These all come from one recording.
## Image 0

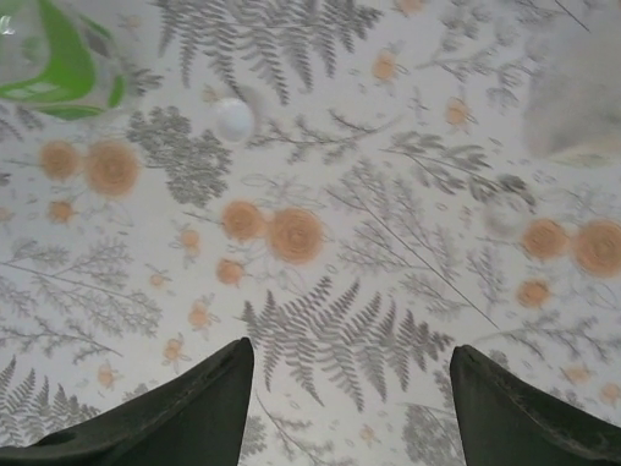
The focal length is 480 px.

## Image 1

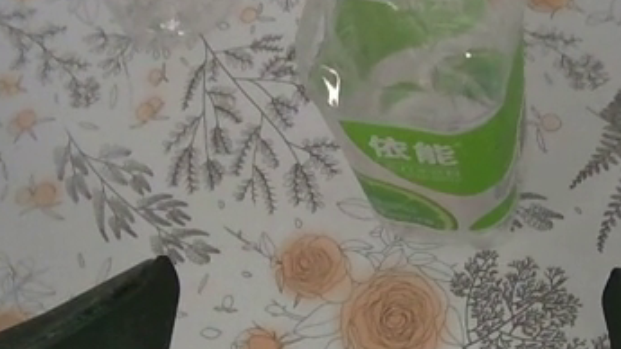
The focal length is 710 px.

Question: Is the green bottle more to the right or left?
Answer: right

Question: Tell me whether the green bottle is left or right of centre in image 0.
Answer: left

